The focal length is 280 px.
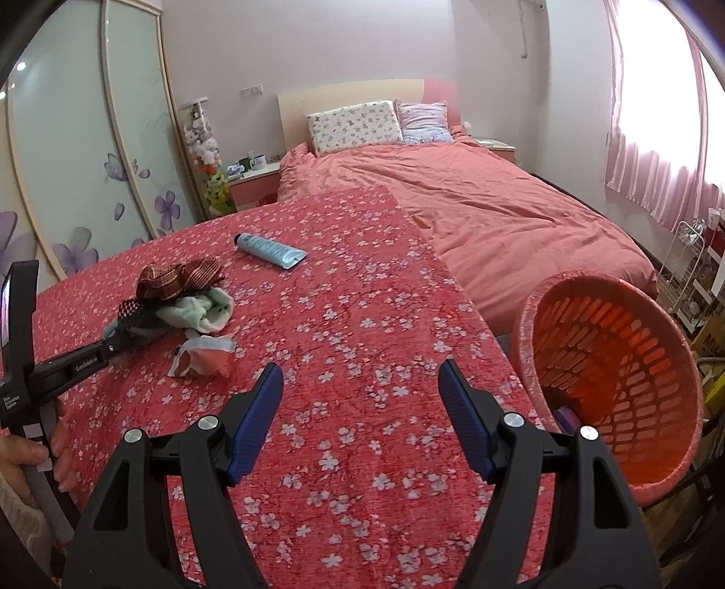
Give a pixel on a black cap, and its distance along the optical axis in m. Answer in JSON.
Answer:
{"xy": [236, 239], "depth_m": 0.338}

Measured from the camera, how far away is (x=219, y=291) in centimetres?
24.2

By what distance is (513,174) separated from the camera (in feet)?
4.081

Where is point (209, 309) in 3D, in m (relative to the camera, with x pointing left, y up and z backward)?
(0.145, -0.013, -0.237)

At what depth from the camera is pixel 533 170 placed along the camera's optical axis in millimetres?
2417

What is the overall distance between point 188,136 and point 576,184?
3.325 meters

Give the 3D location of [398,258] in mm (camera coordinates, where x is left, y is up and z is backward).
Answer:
(-39, 41, -297)

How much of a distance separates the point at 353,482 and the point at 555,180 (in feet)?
10.185

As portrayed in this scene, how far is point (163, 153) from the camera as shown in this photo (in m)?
1.419

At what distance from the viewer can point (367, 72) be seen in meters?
1.658

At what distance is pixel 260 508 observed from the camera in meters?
0.121

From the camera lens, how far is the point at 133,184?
110.5 cm

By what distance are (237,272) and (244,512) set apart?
0.258 m

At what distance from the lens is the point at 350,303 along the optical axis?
0.818ft

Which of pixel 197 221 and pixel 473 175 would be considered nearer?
pixel 473 175

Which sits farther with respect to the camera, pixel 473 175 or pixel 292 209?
pixel 473 175

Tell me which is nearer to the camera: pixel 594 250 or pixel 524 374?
pixel 524 374

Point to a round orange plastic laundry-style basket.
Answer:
(671,349)

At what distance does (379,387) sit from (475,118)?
2.680 m
